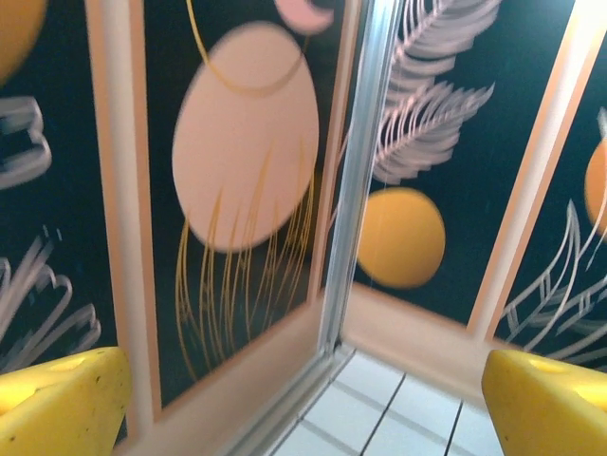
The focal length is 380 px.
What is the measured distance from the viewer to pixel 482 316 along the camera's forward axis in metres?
0.616

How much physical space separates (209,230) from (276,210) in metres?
0.123

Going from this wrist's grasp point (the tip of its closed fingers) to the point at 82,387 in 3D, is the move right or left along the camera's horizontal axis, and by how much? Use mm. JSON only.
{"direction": "left", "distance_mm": 46}

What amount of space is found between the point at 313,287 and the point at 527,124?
41.4 cm

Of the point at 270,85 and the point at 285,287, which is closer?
the point at 270,85

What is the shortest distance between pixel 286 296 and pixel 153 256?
0.287 m

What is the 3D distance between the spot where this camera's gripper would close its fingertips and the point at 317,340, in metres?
0.688

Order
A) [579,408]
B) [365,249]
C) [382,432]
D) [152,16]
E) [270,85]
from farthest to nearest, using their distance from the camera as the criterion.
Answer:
[365,249]
[382,432]
[270,85]
[152,16]
[579,408]

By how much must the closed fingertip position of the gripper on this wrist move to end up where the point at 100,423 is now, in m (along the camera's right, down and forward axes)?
(-0.046, 0.008, -0.012)

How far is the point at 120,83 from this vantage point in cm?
27.6

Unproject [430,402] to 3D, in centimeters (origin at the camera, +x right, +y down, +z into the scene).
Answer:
(21.4, 28.6, 62.1)

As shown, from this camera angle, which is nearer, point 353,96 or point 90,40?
point 90,40

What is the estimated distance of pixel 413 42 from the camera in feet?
1.846

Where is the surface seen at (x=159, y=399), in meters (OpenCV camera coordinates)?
(-0.158, 0.188, 0.415)

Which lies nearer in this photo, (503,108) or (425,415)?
(503,108)

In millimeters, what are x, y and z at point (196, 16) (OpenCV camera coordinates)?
(-88, -179, 313)

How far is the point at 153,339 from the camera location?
0.381 metres

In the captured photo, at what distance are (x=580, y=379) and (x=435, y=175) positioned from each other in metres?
0.559

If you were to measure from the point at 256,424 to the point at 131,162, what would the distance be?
427 mm

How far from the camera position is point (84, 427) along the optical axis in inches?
2.99

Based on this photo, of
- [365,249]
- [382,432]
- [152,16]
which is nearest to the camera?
[152,16]

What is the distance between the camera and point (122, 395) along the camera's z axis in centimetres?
9.1

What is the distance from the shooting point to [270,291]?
0.552m

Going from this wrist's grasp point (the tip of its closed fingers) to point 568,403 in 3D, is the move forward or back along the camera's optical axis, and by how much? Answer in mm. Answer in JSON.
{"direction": "back", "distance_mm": 28}

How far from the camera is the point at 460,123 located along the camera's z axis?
55.6 cm

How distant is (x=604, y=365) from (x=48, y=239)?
70.1cm

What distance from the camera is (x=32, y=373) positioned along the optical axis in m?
0.076
